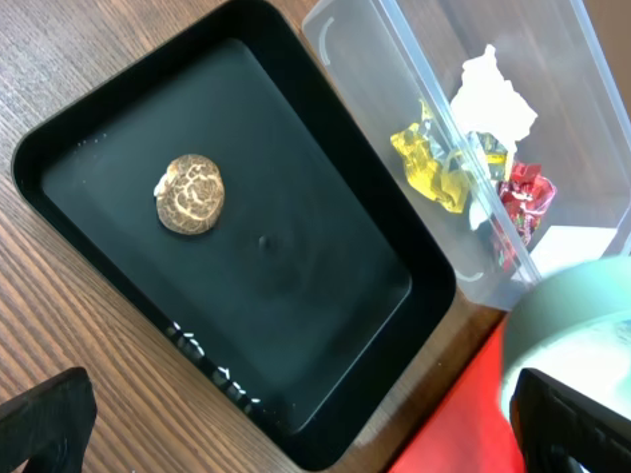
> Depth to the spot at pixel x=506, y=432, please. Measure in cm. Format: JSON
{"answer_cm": 43.4}
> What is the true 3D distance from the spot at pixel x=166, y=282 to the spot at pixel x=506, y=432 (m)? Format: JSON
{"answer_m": 0.367}
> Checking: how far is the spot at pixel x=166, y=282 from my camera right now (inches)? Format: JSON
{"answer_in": 10.7}
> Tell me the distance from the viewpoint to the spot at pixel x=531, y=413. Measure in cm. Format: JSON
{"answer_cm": 8.9}
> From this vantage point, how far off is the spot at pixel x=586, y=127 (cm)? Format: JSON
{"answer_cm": 39.4}
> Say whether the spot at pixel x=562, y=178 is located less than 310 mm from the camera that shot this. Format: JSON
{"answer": false}
